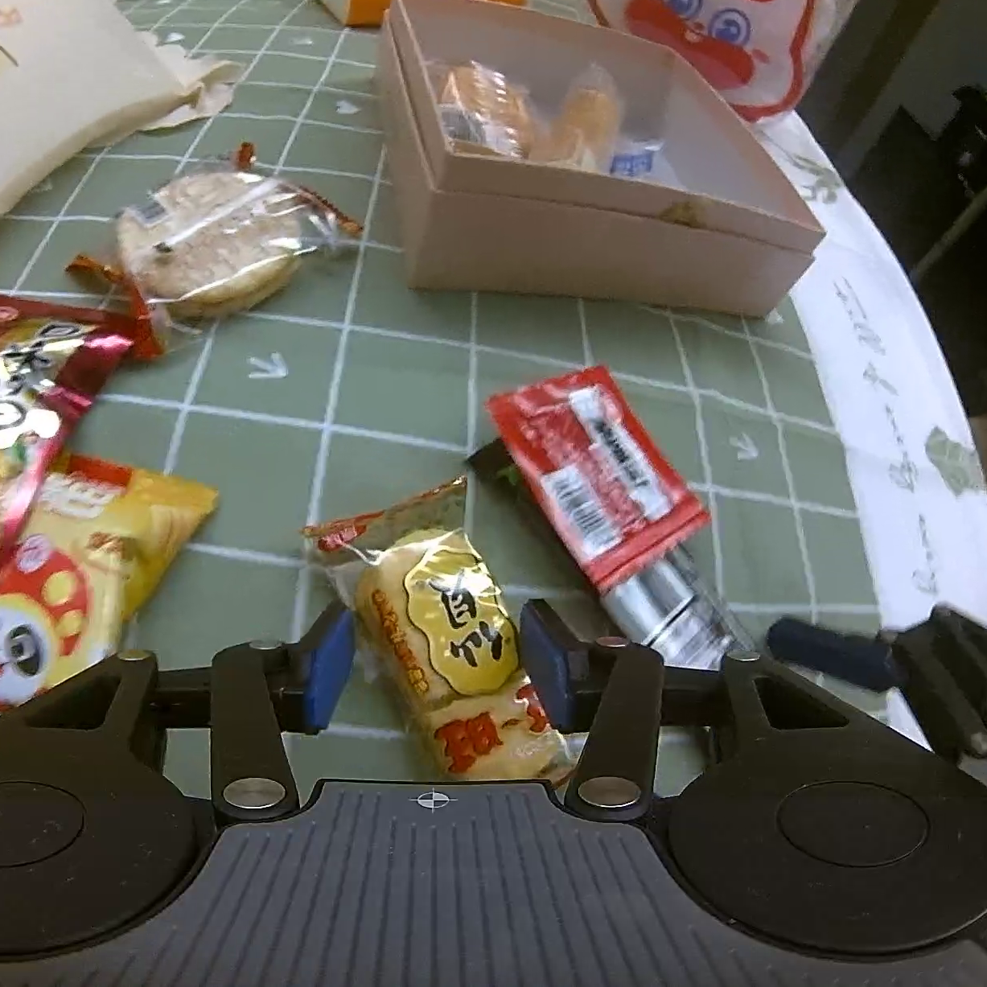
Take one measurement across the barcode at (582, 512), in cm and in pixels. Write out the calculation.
Physical span ~ 3.0 cm
Opposite edges: (560, 469), (602, 552)
Span in the image = sqrt((602 - 560)**2 + (552 - 469)**2) = 93 px
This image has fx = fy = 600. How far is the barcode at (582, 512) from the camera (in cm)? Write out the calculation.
Depth = focal length * physical span / span in the image = 600 * 3.0 / 93 = 19.4 cm
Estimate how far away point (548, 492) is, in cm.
18.8
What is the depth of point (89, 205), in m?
0.234
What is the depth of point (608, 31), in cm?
30.1
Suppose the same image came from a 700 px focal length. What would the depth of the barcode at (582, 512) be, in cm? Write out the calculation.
Depth = focal length * physical span / span in the image = 700 * 3.0 / 93 = 22.6 cm
